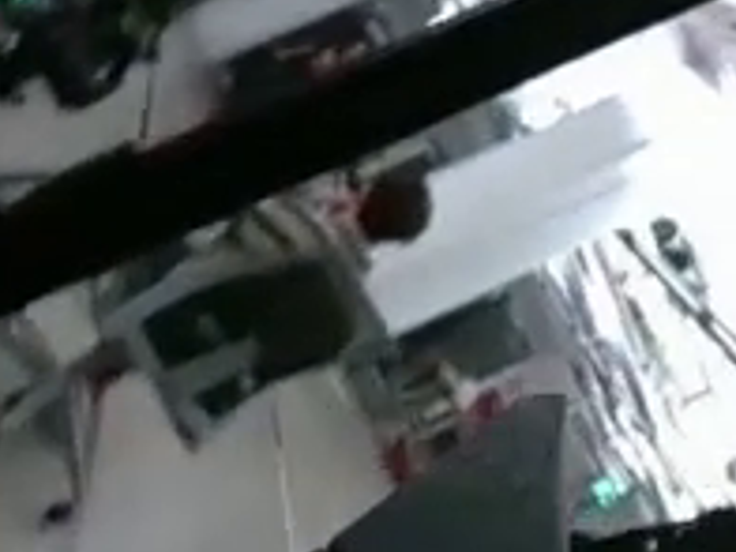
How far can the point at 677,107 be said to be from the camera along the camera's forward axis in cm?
494.8

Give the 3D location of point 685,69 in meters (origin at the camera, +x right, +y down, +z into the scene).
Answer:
(1.316, -0.866, 4.945)

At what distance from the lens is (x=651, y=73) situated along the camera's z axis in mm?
4959

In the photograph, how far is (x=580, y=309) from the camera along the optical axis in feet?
17.143

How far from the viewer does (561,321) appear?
5.259m

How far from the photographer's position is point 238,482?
5.362m

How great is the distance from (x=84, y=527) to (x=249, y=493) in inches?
61.66

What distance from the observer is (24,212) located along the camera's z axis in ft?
1.896

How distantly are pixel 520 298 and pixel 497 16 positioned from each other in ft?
15.388

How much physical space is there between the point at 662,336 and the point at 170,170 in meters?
4.770

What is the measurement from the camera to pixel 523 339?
5.244 metres

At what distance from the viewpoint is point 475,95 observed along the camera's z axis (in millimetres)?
563

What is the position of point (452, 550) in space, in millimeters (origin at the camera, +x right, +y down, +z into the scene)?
(5, 17, 77)

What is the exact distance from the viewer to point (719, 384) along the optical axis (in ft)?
16.787

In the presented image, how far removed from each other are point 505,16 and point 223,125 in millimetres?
134

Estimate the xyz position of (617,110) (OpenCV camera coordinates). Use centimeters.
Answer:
(102.2, -68.1, 492.7)

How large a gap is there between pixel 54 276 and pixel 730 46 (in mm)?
4531
